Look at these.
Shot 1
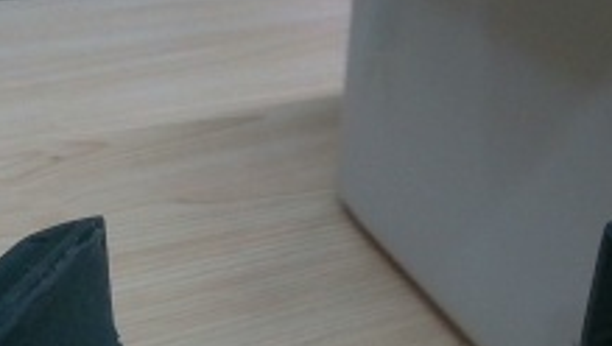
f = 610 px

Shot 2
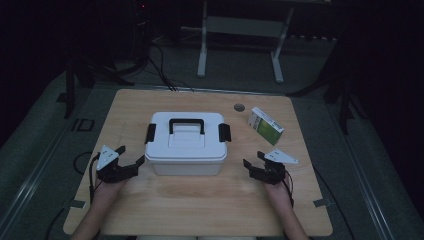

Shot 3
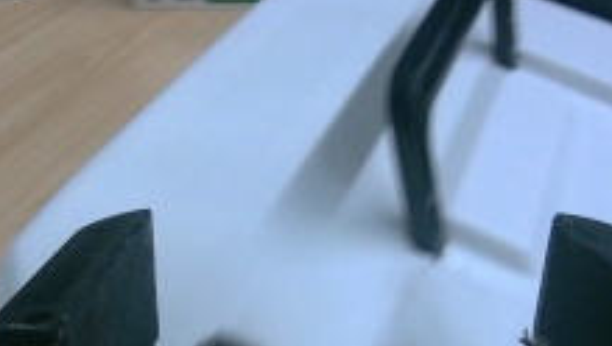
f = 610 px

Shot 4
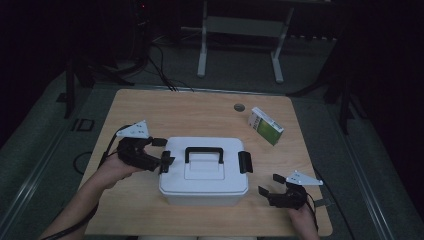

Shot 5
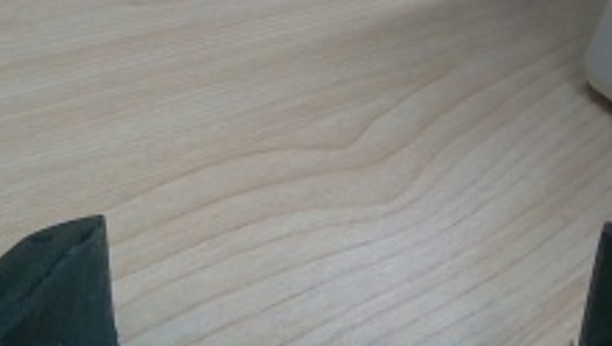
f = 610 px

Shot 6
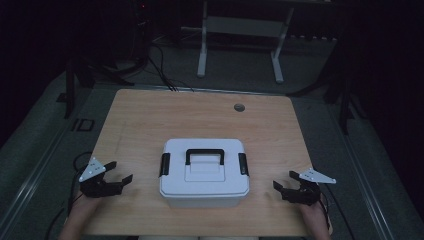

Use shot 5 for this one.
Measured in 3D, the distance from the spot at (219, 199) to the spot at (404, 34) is 11.5 cm.
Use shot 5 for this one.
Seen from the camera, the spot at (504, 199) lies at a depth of 17.7 cm.
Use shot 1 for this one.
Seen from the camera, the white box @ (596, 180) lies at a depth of 12.3 cm.
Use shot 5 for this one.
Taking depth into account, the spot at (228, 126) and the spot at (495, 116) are 9.0 cm apart.
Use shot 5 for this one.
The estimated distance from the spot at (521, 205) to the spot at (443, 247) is 3.2 cm.
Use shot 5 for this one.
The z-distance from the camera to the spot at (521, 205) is 17.7 cm.
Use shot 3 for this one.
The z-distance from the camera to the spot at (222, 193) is 16.2 cm.
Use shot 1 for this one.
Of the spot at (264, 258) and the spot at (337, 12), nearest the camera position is the spot at (264, 258).
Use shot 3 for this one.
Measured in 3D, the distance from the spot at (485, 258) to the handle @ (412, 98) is 5.4 cm.
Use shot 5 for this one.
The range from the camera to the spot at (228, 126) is 19.1 cm.
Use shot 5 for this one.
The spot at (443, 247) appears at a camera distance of 16.1 cm.
